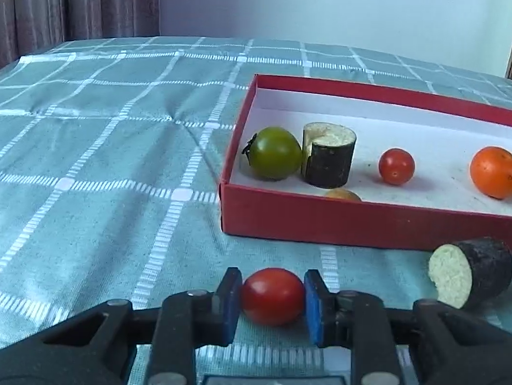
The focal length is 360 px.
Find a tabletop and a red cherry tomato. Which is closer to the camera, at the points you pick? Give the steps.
Tabletop: pixel (40, 172), depth ≈ 23.7 cm
Red cherry tomato: pixel (272, 295), depth ≈ 14.1 cm
Compare the depths: 14.1 < 23.7
Closer: red cherry tomato
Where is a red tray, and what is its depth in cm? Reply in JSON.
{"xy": [382, 222], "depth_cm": 18.9}
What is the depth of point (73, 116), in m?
0.319
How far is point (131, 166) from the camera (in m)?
0.252
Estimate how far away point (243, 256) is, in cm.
19.3
